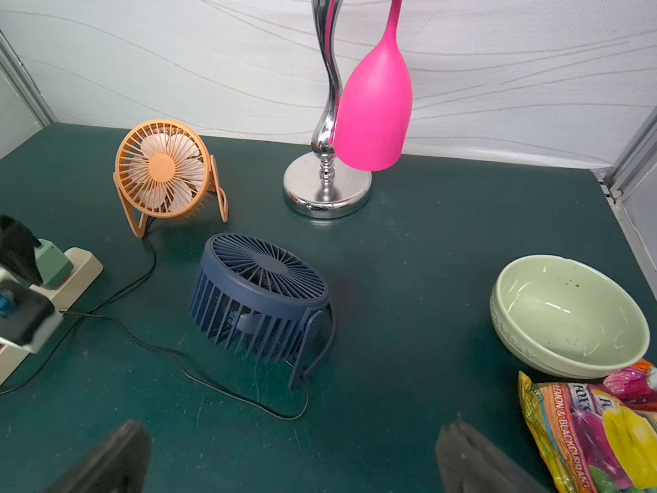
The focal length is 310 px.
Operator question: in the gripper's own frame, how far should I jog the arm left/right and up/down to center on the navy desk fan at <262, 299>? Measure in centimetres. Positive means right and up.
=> [-2.2, -4.4]
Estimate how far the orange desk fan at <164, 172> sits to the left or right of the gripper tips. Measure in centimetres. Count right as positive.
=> -17.6
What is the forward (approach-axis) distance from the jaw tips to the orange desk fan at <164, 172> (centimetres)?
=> 37.3
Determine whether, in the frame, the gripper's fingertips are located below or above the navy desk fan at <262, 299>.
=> below
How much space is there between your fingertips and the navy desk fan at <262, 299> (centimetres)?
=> 15.5
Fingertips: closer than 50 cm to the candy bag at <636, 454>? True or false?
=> true
